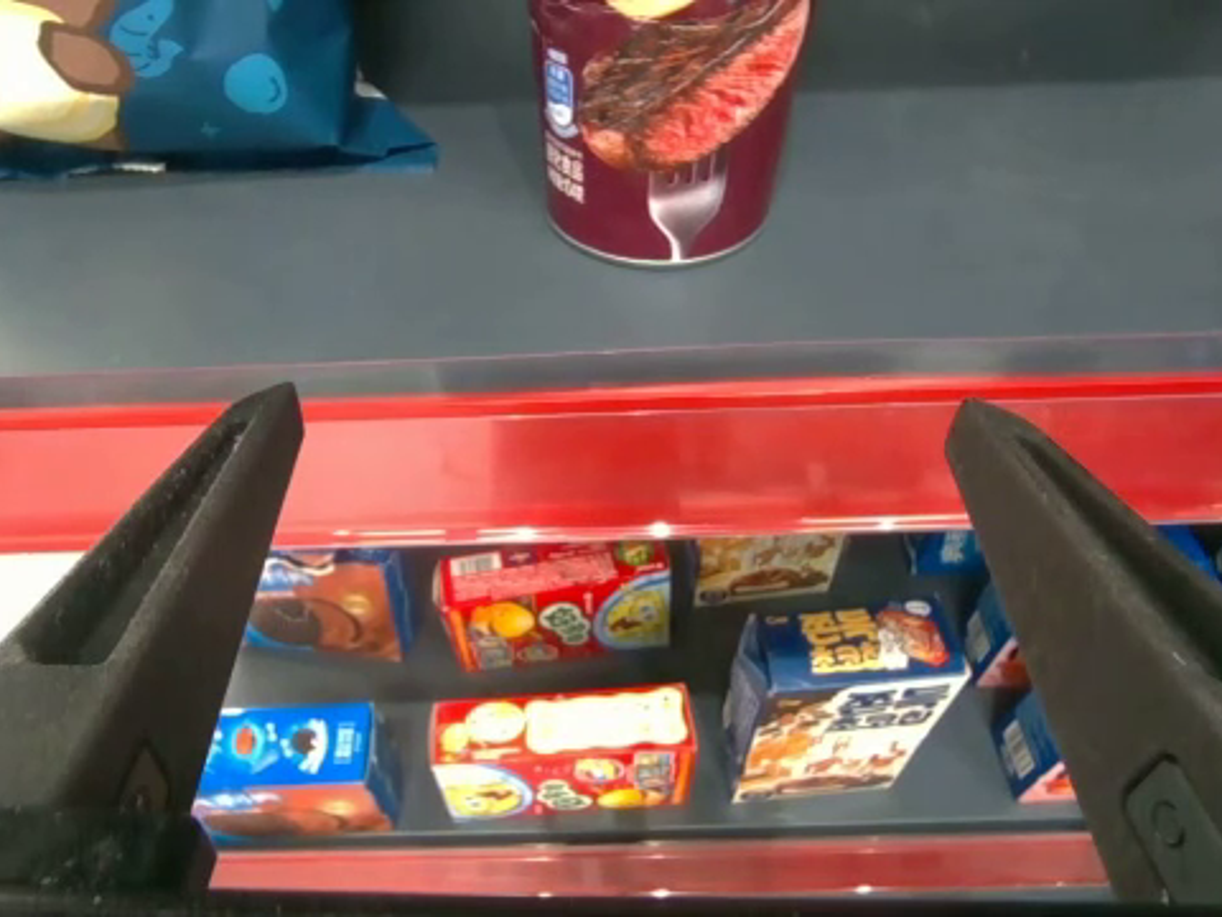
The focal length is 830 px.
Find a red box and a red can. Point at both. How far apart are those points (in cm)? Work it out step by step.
Red box: pixel (589, 750), depth ≈ 44.9 cm
Red can: pixel (668, 72), depth ≈ 18.5 cm
Gap in the image plane ≈ 24.0 cm
Depth gap = 44.9 - 18.5 = 26.4 cm
Straight-line distance = √(gap in the image plane² + depth gap²) = √(24.0² + 26.4²) = 35.7 cm
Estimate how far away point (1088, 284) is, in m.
0.214
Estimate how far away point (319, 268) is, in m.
0.225
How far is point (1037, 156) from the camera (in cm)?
25.3
